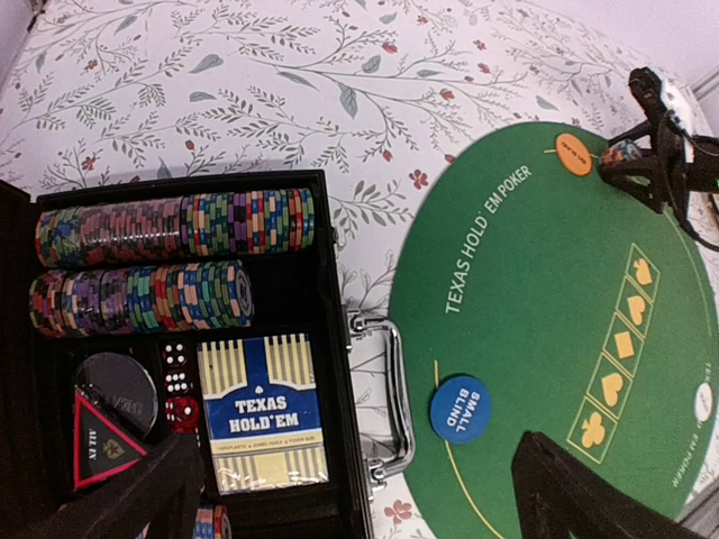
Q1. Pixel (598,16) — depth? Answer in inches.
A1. About 17.2 in

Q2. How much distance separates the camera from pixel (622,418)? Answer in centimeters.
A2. About 28.0 cm

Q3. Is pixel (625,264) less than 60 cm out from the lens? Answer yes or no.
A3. Yes

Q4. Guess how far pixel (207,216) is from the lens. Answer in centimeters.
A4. About 20.6 cm

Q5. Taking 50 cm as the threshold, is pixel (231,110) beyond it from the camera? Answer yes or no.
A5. No

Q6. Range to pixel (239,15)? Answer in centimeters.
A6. About 30.9 cm

